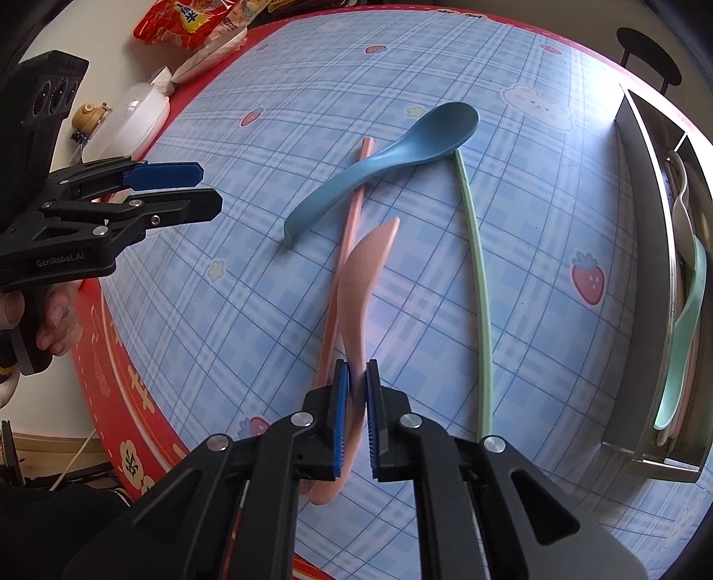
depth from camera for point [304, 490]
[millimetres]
124mm.
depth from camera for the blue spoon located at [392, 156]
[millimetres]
147mm.
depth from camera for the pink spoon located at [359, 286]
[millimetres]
111mm.
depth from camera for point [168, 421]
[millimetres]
163mm.
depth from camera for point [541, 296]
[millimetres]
118mm.
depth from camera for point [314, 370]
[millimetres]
142mm.
